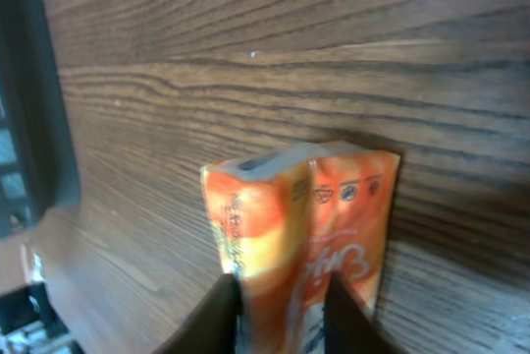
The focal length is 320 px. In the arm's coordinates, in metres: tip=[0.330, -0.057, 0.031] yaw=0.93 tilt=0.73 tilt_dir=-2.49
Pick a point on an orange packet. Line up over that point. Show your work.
Orange packet: at (354, 171)
Where the gripper would land: (272, 290)
Offset right in the picture ~ 0.014 m
Offset up in the picture ~ 0.036 m
Picture right, in the arm's axes = (cos(yaw), sin(yaw)) = (cos(0.93), sin(0.93)) = (0.598, 0.802)
Picture up, in the arm's axes = (-sin(yaw), cos(yaw)) = (-0.802, 0.598)
Move = offset right * picture right + offset up * picture up = 0.014 * (0.598, 0.802) + 0.036 * (-0.802, 0.598) = (-0.020, 0.033) m
New position = tip + move = (0.330, -0.057) + (-0.020, 0.033) = (0.310, -0.024) m
Distance to move = sqrt((-0.020)**2 + 0.033**2) = 0.039 m
Lined up to begin with (within 0.02 m)? 0.039 >= 0.02, so no
